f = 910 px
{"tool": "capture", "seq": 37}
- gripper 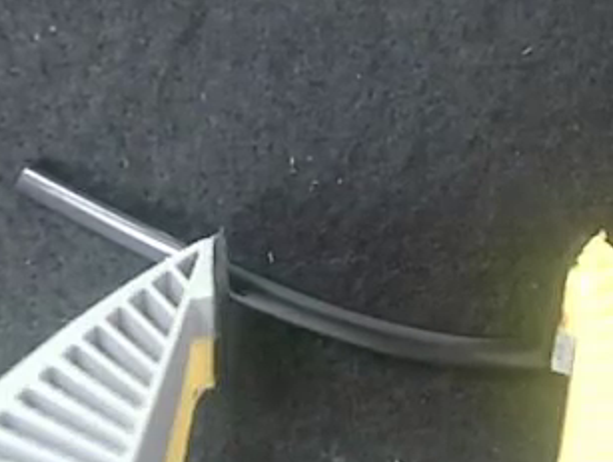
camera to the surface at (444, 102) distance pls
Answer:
13.1 cm
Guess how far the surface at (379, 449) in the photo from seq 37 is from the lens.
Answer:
13.6 cm
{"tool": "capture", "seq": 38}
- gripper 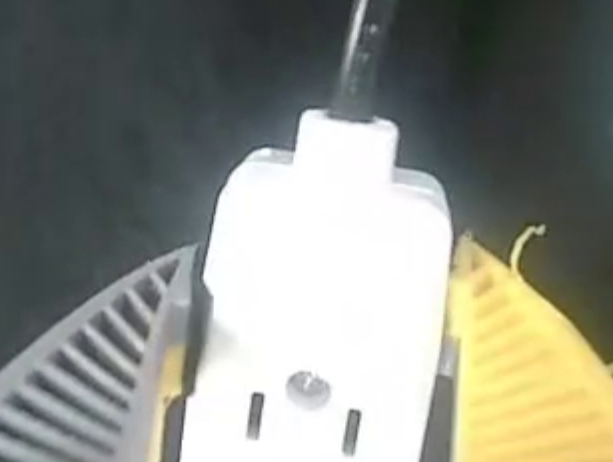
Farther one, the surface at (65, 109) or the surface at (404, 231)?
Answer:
the surface at (65, 109)
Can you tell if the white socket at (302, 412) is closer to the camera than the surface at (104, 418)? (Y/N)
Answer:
N
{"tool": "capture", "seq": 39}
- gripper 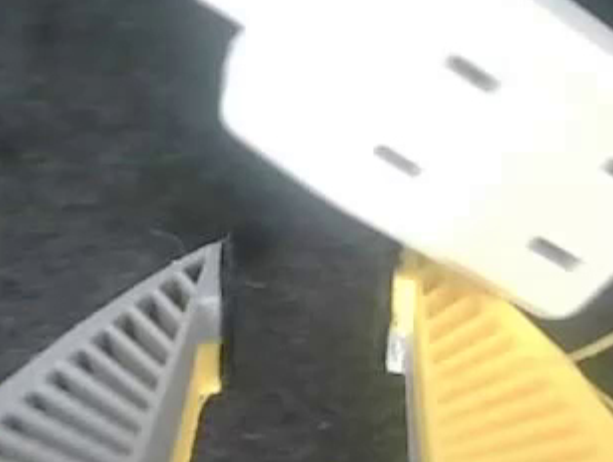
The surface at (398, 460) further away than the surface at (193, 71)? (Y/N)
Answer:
Y
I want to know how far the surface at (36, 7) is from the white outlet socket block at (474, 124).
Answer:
5.7 cm
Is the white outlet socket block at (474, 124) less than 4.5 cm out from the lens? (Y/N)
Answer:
N
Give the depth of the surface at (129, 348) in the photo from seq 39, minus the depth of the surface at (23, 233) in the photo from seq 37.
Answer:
-2.4 cm
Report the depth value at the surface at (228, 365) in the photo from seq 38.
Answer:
12.4 cm
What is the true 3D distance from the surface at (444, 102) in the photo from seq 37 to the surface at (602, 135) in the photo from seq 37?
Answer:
2.4 cm
